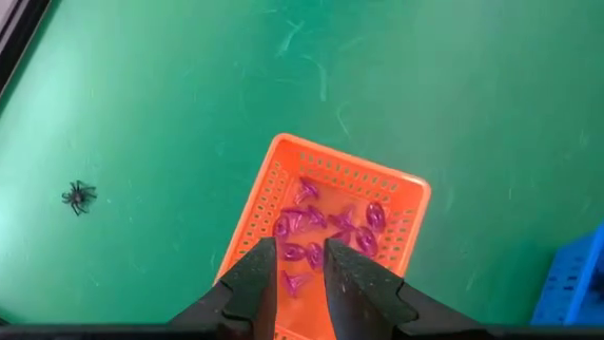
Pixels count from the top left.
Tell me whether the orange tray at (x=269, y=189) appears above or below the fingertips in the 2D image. above
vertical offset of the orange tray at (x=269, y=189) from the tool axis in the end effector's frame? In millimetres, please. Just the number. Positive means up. -29
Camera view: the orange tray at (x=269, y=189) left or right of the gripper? left
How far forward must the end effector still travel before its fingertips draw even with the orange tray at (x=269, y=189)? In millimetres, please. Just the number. 145
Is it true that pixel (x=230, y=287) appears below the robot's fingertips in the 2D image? yes
